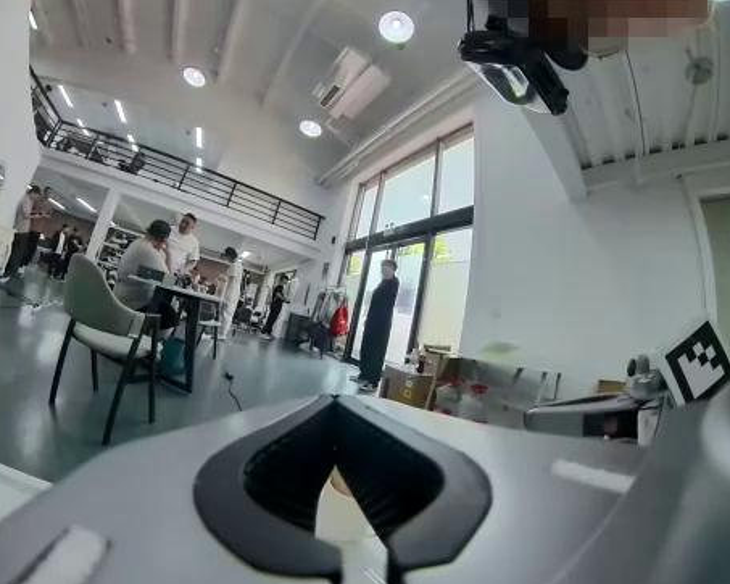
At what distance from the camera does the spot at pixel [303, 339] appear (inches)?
Its depth is about 231.3 in.

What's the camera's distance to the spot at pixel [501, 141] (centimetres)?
It's about 283.2 cm away.

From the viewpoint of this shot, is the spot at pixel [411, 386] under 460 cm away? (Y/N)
Y.

